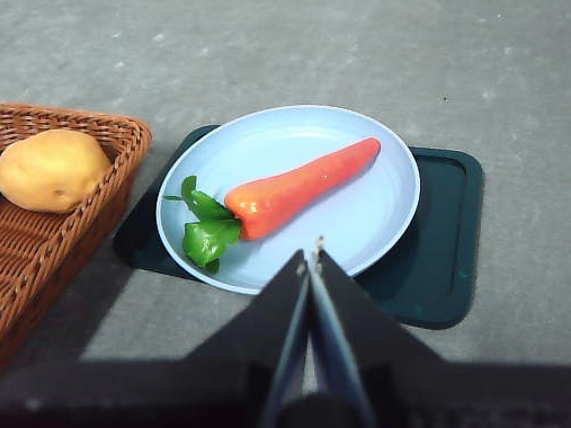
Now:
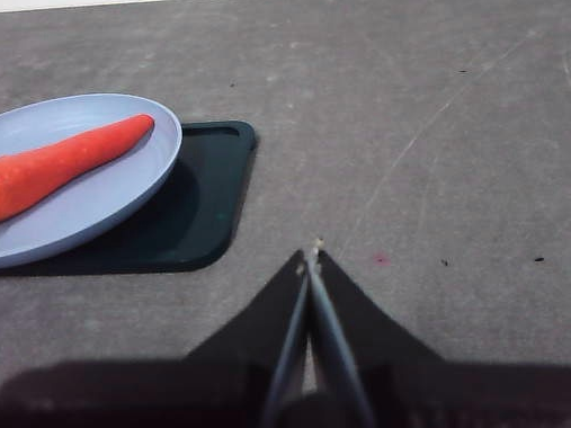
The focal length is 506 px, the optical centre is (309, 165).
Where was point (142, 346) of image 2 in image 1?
hidden
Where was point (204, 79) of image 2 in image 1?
[414, 86]
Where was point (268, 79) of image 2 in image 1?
[484, 95]
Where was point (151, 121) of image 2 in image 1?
[378, 145]
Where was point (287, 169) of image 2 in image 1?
[521, 221]
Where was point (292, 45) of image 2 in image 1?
[506, 51]
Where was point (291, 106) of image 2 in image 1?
[514, 136]
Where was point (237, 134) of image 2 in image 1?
[462, 169]
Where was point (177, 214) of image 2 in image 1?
[413, 259]
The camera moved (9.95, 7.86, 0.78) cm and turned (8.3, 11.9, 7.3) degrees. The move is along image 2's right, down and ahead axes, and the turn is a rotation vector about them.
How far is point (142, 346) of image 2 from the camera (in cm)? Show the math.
In image 1: hidden, so can't triangulate
Depth ≈ 26.7 cm
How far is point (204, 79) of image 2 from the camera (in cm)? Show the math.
In image 1: (414, 86)
Lens distortion: small
Corrected for the turn = (414, 86) rotated by (-8.3, -11.9, -7.3) degrees = (301, 155)
Shift in x = 301 - 204 = 97 px
Pixels from centre = 301 - 309 = -8 px
Depth = (focal length · move right - pixels from centre · move ahead) / shift = (506 · 9.95 - (-8) · 0.78) / 97 = (5034.7 - (-6.24)) / 97 = 5040.94 / 97 = 52.0 cm
